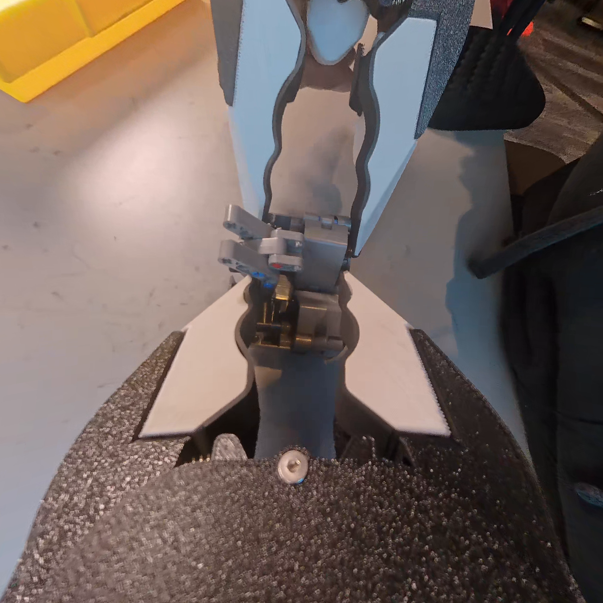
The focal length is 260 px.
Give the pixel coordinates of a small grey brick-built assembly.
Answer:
(303, 277)

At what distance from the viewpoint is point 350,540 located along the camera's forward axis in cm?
4.3

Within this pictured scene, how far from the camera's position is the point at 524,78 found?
0.278 meters

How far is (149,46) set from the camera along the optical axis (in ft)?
0.702

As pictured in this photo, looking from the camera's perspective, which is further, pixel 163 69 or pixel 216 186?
pixel 163 69

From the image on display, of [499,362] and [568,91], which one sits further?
[568,91]

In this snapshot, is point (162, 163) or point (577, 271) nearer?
point (577, 271)

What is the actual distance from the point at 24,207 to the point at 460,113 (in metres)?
0.357

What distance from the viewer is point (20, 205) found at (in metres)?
0.158

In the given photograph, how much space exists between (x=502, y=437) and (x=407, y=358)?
29 millimetres

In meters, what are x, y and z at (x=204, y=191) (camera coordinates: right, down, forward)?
(-0.070, -0.079, 0.187)

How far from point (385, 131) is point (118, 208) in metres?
0.168

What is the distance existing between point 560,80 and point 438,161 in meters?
2.661

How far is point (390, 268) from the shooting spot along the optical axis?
200mm

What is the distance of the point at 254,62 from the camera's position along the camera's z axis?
0.355ft

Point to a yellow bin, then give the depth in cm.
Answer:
(42,43), 15.4 cm

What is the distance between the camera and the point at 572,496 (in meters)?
0.136

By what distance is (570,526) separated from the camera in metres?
0.139

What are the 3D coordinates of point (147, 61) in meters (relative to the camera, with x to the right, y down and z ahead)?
(-0.124, -0.193, 0.210)
